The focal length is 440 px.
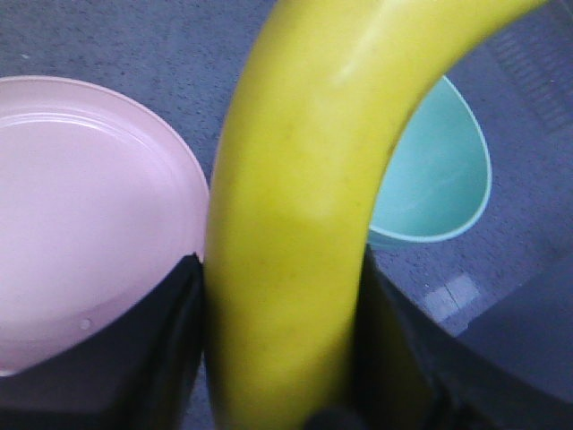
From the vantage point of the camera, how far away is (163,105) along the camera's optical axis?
371 mm

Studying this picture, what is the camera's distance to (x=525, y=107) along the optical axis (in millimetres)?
618

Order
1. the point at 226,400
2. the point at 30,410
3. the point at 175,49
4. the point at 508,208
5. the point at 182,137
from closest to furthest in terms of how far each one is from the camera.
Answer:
the point at 30,410 < the point at 226,400 < the point at 182,137 < the point at 175,49 < the point at 508,208

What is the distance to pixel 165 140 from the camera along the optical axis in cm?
32.4

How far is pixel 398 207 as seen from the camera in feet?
1.277

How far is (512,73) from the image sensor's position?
64.7 cm

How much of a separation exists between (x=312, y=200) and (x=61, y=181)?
0.876 feet

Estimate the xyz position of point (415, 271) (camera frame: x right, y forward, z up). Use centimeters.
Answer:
(11.6, 39.8, -6.9)

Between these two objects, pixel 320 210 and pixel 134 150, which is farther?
pixel 134 150

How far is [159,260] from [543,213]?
446 millimetres

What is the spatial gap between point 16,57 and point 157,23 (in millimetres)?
126

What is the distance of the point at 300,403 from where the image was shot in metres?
0.100

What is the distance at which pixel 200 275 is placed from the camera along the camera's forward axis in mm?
109

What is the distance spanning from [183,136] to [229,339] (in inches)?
11.26

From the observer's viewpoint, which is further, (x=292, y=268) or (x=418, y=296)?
(x=418, y=296)

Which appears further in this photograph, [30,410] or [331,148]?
[331,148]

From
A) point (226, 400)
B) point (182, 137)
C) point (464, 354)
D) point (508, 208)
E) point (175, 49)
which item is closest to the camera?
point (464, 354)

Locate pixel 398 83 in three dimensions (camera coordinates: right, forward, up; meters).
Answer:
(0.023, 0.090, 0.023)

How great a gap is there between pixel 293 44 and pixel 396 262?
0.334 metres

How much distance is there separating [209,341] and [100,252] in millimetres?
213

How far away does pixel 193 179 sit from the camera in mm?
315

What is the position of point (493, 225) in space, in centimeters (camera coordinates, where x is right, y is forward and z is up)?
(22.1, 47.3, -3.2)

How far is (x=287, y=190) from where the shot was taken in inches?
3.47
